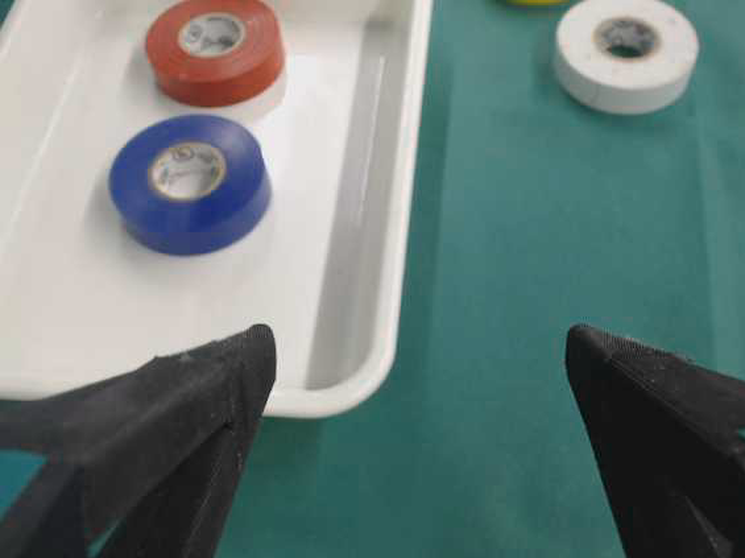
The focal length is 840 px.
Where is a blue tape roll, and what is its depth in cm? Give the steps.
Position in the image: (189, 181)
Endpoints: (116, 207), (264, 163)
Size in pixels = √((264 - 116)² + (207 - 163)²) = 154 px
Real size ≈ 7.3 cm
Depth = focal length × real size / size in pixels = 840 × 7.3 / 154 = 39.8 cm
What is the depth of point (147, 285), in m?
0.399
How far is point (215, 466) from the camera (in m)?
0.139
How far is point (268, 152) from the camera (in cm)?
44.1
